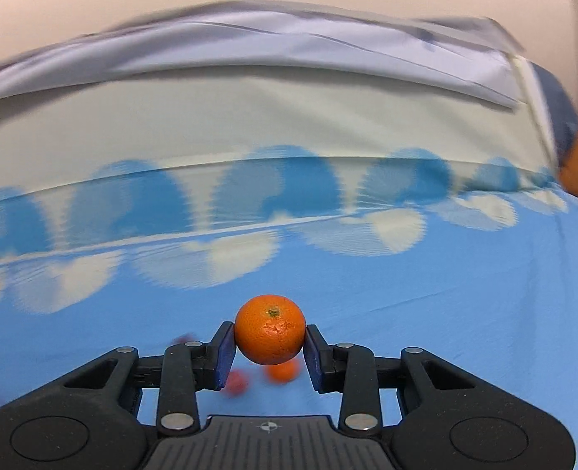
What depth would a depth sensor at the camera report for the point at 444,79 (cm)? That's 60 cm.
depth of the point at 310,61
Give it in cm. I'd say 53 cm.
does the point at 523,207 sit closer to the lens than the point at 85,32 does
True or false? false
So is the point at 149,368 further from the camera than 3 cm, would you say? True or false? true
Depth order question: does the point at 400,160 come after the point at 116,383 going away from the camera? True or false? true
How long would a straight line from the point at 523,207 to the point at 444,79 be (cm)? Approximately 38 cm.
